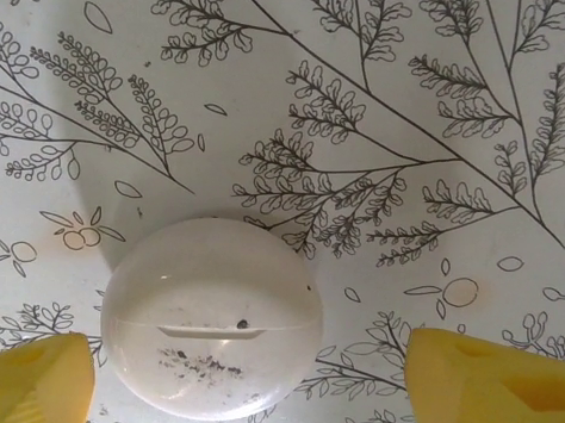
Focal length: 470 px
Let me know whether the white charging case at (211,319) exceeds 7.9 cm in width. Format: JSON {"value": false}
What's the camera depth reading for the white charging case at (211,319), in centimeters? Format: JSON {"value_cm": 9.3}
